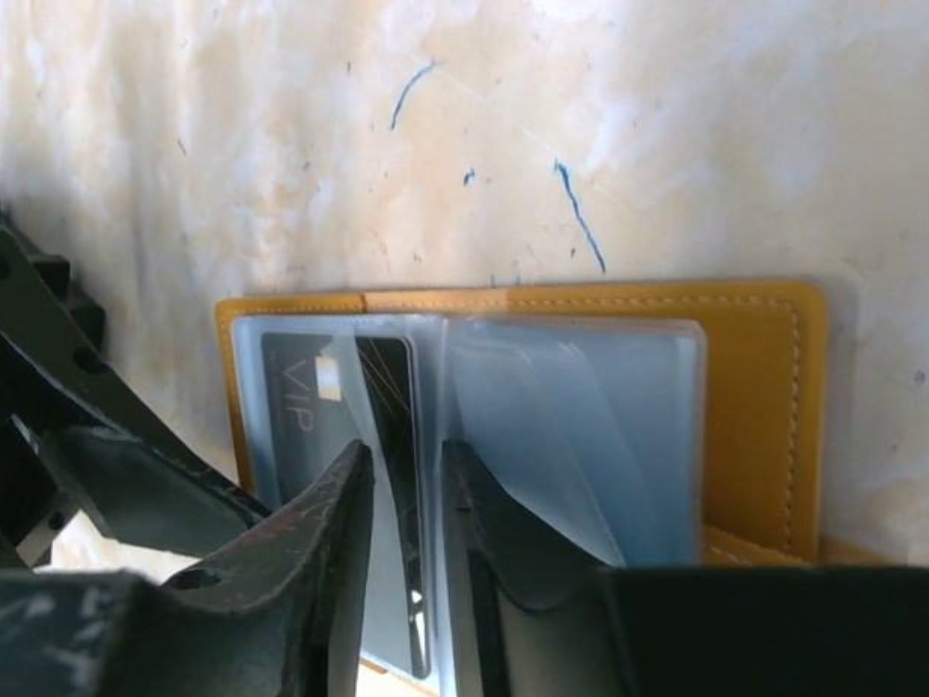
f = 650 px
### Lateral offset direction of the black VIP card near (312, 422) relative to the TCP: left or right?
left

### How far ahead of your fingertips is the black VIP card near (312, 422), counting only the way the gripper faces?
0.022 m

